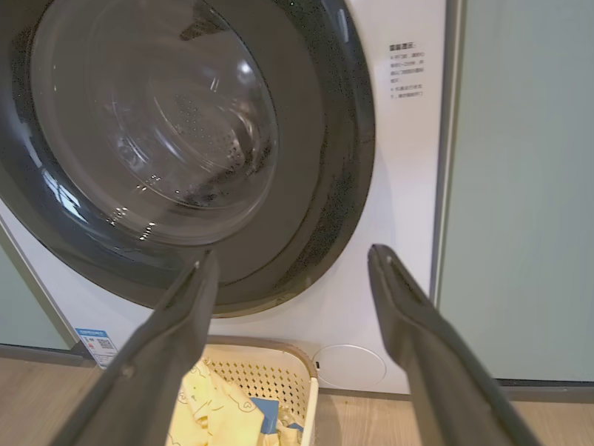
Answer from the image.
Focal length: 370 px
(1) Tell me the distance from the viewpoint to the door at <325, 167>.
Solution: The image puts the door at <325, 167> at a depth of 33.7 cm.
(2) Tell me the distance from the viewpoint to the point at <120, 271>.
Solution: The image puts the point at <120, 271> at a depth of 47.7 cm.
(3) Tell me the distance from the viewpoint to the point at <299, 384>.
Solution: The image puts the point at <299, 384> at a depth of 52.1 cm.
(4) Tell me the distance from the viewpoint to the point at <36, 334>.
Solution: The image puts the point at <36, 334> at a depth of 67.8 cm.
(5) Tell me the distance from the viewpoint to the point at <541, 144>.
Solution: The image puts the point at <541, 144> at a depth of 33.0 cm.
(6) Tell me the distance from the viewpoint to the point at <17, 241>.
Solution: The image puts the point at <17, 241> at a depth of 54.5 cm.
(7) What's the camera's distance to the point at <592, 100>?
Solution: The z-distance from the camera to the point at <592, 100> is 30.2 cm.
